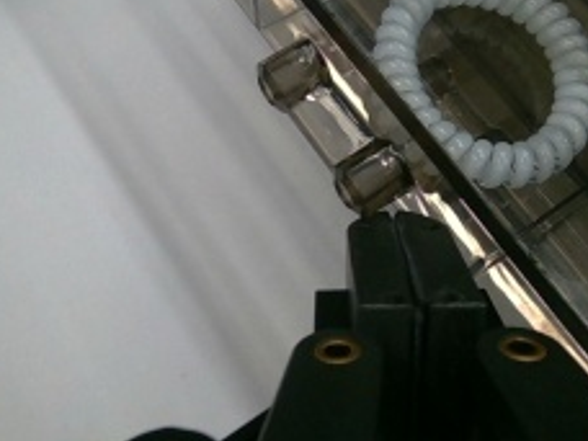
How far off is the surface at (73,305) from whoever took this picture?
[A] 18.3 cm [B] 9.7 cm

[A]

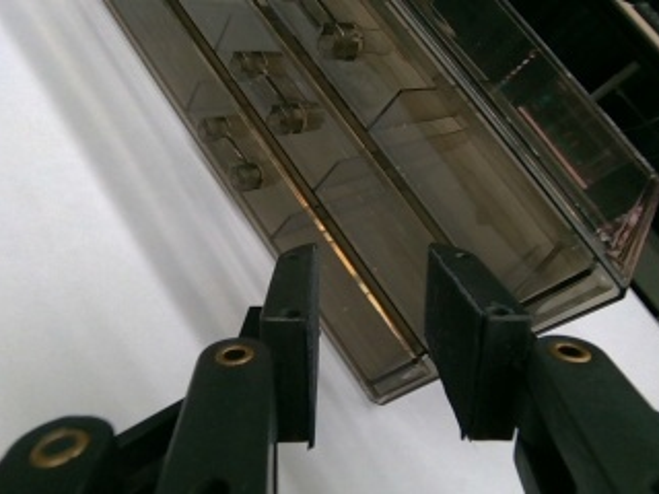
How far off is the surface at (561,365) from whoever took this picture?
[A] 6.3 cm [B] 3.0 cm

[A]

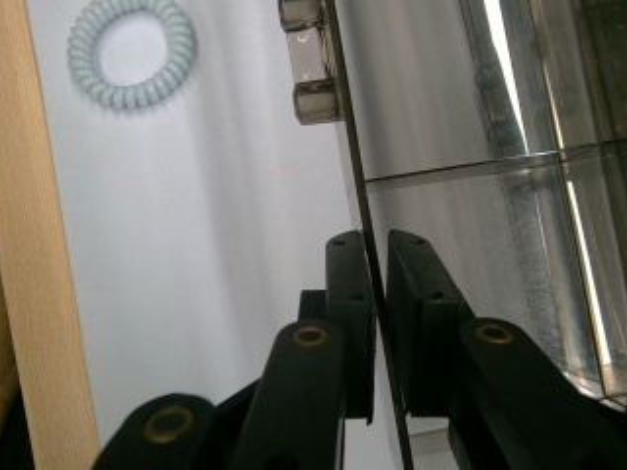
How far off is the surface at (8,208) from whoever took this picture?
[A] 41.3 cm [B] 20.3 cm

[B]

